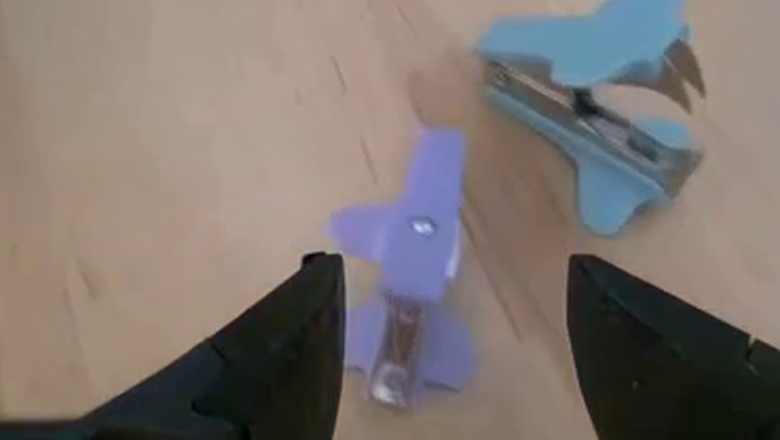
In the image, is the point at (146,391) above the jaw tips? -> No.
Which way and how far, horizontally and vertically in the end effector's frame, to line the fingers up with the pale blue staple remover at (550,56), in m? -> 0.021m right and 0.030m up.
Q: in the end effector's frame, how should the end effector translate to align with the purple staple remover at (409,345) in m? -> 0.008m left and 0.027m down.
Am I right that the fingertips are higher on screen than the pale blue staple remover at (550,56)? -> No.
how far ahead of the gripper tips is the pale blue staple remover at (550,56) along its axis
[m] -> About 0.042m.
